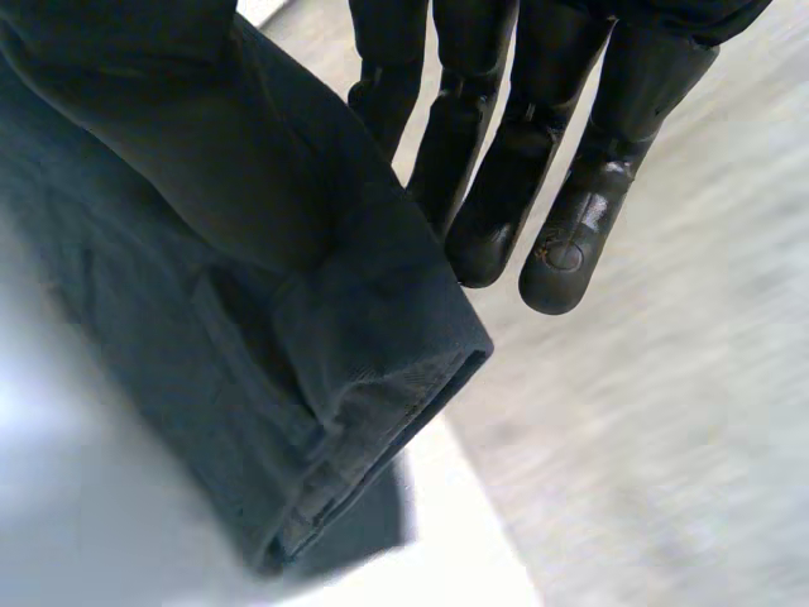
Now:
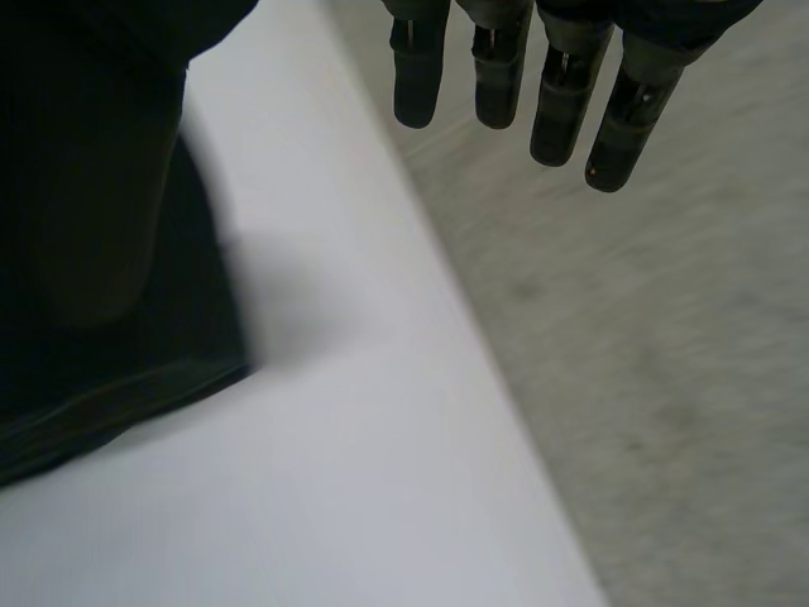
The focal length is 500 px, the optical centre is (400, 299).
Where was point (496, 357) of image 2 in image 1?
[482, 501]
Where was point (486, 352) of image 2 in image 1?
[472, 496]
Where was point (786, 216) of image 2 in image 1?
[725, 356]
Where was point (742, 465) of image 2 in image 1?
out of view
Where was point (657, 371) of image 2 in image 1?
[638, 508]
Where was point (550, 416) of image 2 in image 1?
[541, 562]
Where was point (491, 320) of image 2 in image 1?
[475, 463]
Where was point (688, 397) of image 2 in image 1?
[672, 535]
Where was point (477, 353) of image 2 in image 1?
[463, 497]
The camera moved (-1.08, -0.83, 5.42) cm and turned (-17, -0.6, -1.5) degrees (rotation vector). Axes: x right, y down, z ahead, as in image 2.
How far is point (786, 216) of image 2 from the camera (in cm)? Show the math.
Match in image 1: (725, 356)
Lens distortion: small
With the camera's turn undone = (725, 356) rotated by (17, 0.6, 1.5) degrees = (735, 215)
Shift in x = 735 − 786 = -51 px
Pixels from centre = 735 − 400 = 335 px
Depth = (focal length × move right − pixels from centre × move ahead) / shift = (500 × (-1.08) − 335 × 5.42) / (-51) = (-540 − 1815.7) / (-51) = -2355.7 / (-51) = 46.2 cm
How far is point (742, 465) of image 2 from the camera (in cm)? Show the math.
Match in image 1: out of view, so can't triangulate
Depth ≈ 49.6 cm
